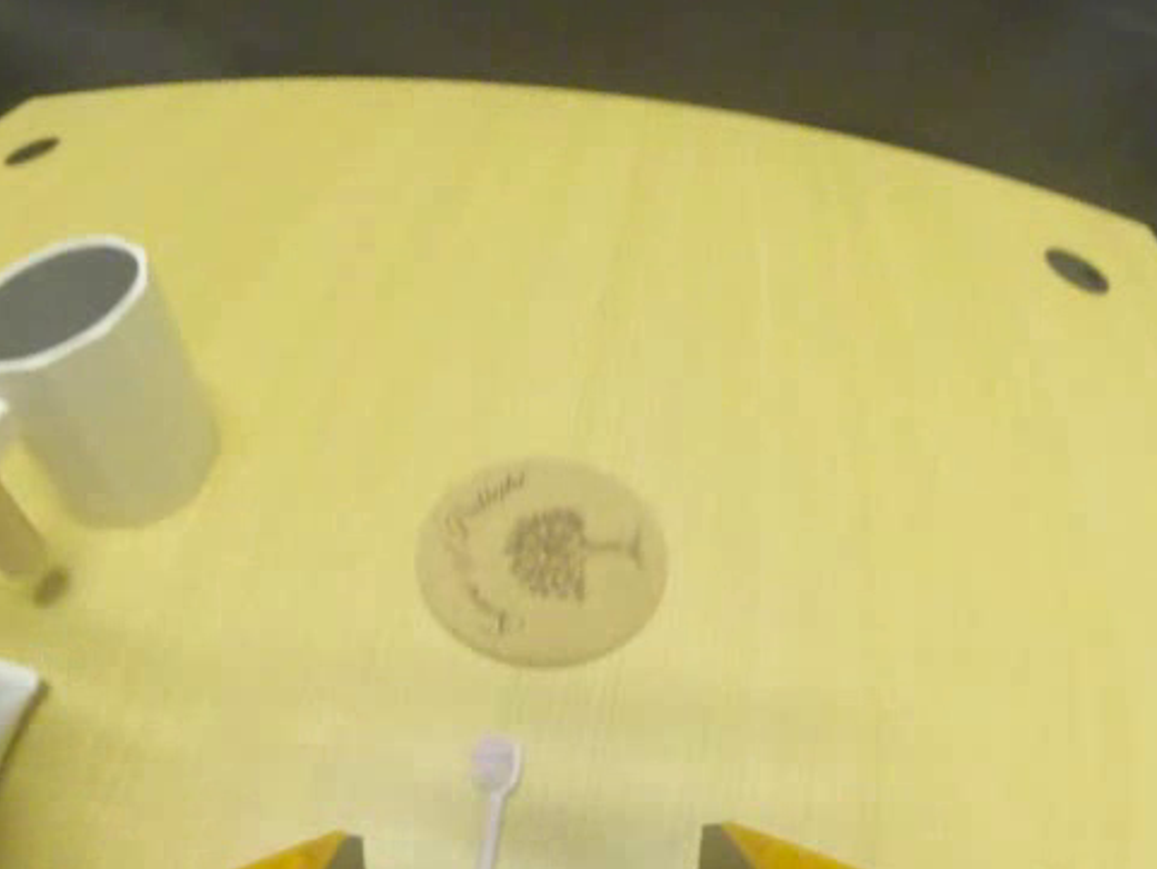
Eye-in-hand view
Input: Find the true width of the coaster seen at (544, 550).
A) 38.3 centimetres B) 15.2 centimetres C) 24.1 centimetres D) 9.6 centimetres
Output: D)
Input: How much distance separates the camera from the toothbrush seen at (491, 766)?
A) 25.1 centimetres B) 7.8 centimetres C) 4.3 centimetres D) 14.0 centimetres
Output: A)
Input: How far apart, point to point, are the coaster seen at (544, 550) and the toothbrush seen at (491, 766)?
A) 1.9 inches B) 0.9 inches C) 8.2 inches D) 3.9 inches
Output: D)
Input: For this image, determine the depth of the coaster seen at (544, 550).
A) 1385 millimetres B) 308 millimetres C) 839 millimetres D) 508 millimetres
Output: B)
